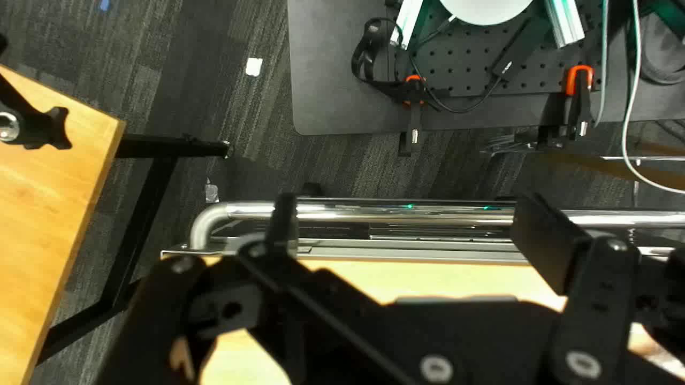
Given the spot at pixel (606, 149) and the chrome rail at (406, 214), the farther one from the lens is the spot at pixel (606, 149).
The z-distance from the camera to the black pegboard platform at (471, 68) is 479 millimeters.
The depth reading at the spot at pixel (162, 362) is 76 millimeters.
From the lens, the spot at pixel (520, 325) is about 89 millimeters away.
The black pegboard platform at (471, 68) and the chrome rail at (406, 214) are 199 millimeters apart.
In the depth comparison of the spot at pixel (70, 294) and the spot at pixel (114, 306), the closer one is the spot at pixel (114, 306).
